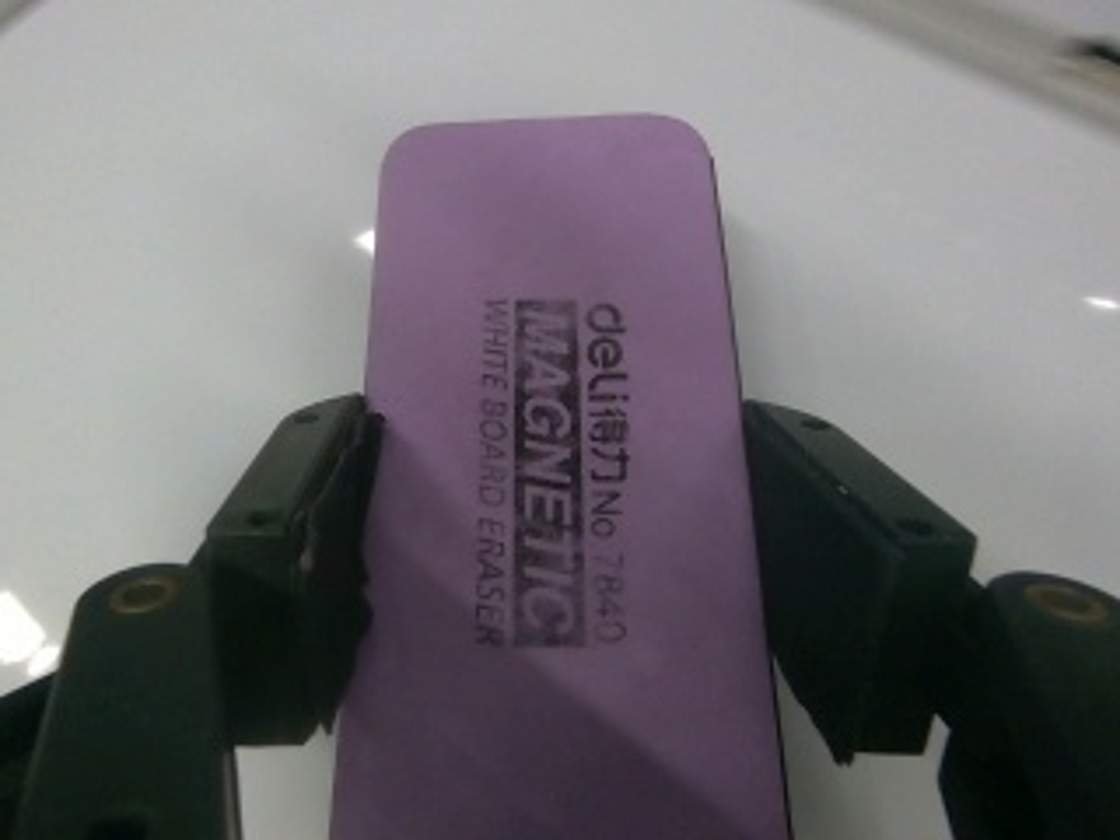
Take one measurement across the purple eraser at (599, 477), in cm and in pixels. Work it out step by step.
Real size ≈ 4.1 cm
Opposite edges: (379, 477), (743, 477)
Apparent size = 743 - 379 = 364 px
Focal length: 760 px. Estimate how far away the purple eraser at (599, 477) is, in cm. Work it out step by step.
Distance = focal length · real size / apparent size = 760 · 4.1 / 364 = 8.6 cm
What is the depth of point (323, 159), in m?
0.15
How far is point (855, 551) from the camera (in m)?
0.07
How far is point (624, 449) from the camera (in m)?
0.09
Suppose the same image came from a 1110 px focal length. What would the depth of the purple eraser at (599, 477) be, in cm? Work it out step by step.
Distance = focal length · real size / apparent size = 1110 · 4.1 / 364 = 12.5 cm
